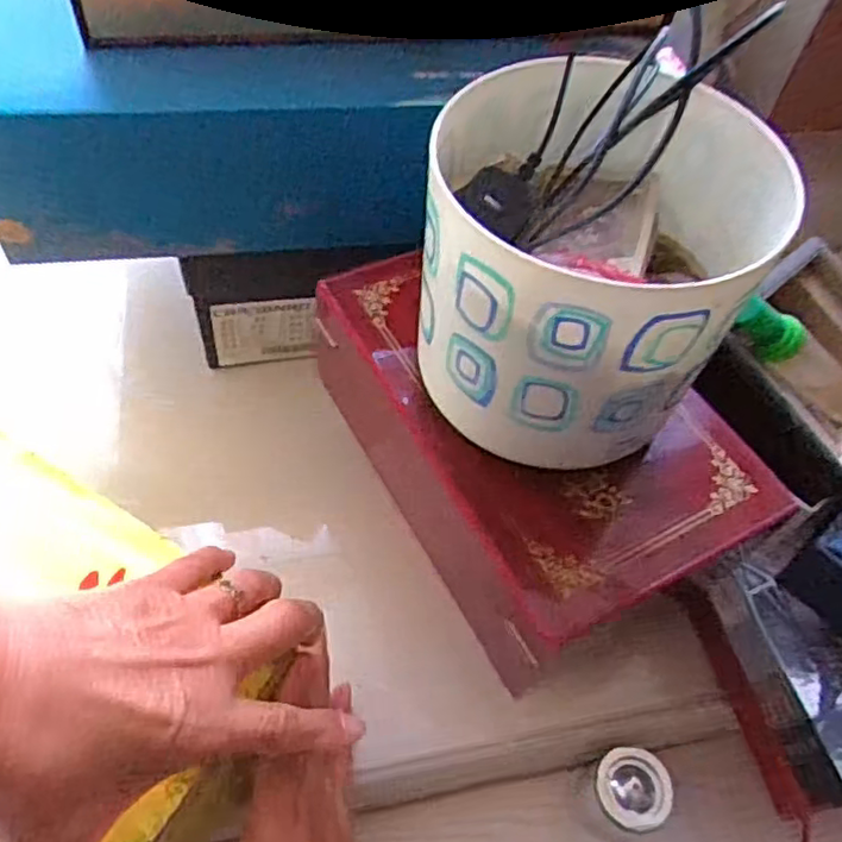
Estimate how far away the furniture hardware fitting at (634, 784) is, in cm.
40.3
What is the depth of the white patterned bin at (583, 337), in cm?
32.0
